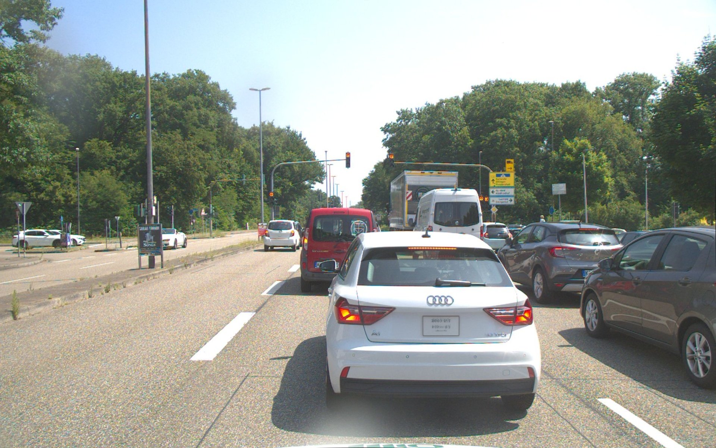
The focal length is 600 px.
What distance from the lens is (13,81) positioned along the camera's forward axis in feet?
108

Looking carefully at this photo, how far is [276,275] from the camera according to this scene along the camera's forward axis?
17090 mm

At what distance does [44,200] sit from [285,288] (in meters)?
68.0

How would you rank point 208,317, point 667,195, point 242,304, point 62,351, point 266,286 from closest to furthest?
point 62,351 < point 208,317 < point 242,304 < point 266,286 < point 667,195

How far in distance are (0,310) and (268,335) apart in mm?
4308

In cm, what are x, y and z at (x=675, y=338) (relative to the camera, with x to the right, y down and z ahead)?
(333, 120, 644)

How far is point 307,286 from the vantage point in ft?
42.6

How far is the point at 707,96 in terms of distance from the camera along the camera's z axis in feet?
81.8

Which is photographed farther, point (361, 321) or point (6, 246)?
point (6, 246)

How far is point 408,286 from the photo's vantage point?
4.52 metres

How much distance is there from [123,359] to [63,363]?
599 millimetres

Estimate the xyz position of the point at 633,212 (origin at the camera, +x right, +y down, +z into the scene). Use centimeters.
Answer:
(3519, -101, 7875)

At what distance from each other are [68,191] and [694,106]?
6960 cm

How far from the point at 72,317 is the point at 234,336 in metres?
3.11

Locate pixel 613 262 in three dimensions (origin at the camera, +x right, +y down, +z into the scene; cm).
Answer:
(322, 52, 778)

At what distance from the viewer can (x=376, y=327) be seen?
4.48m

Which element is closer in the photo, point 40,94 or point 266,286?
point 266,286

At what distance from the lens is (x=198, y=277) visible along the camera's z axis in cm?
1631

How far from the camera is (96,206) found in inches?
2874

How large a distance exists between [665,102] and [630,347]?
2015 cm

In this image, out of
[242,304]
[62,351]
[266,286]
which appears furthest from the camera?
[266,286]

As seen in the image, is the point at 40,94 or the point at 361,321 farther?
the point at 40,94

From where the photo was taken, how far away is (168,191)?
260 feet
